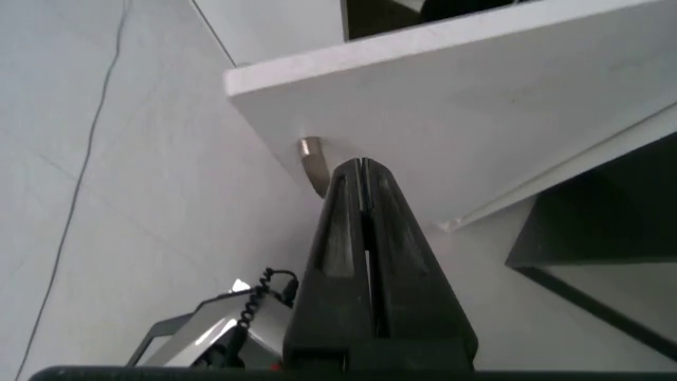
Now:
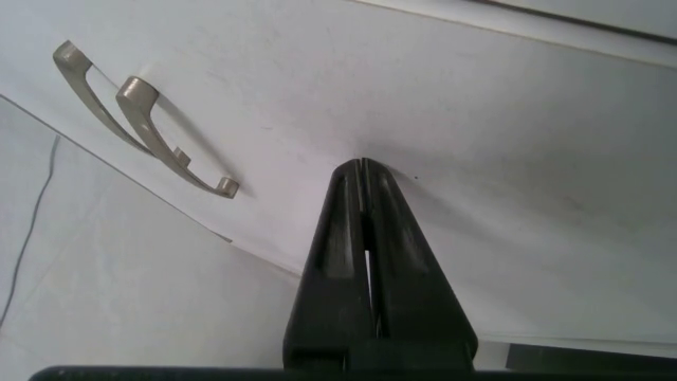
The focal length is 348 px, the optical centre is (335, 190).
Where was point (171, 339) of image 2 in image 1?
[222, 206]
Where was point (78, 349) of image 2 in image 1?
[144, 205]
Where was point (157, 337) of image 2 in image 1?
[209, 203]
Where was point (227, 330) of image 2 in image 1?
[270, 205]
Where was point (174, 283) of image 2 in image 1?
[226, 160]
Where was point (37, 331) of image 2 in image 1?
[110, 186]
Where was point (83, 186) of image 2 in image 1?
[146, 68]
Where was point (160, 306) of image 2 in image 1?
[213, 178]
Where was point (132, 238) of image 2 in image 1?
[191, 119]
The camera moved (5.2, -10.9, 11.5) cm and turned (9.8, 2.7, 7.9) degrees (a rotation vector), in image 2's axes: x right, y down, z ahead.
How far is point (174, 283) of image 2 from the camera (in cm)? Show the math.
In image 1: (226, 160)
Lens distortion: small
Corrected for the turn = (226, 160) rotated by (-9.8, -2.7, -7.9) degrees = (208, 236)
Disparity in y = 236 - 283 = -47 px
Pixels from centre = 236 - 190 = 46 px
Depth = (focal length * move down - pixels from centre * move ahead) / disparity = (348 * (-10.9) - 46 * 11.5) / (-47) = (-3793.2 - 529) / (-47) = -4322.2 / (-47) = 92.0 cm
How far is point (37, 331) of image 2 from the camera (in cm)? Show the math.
In image 1: (110, 186)
Lens distortion: small
Corrected for the turn = (110, 186) rotated by (-9.8, -2.7, -7.9) degrees = (87, 281)
Disparity in x = 87 - 37 = 50 px
Pixels from centre = 87 - 335 = -248 px
Depth = (focal length * move right - pixels from centre * move ahead) / disparity = (348 * 5.2 - (-248) * 11.5) / 50 = (1809.6 - (-2852)) / 50 = 4661.6 / 50 = 93.2 cm
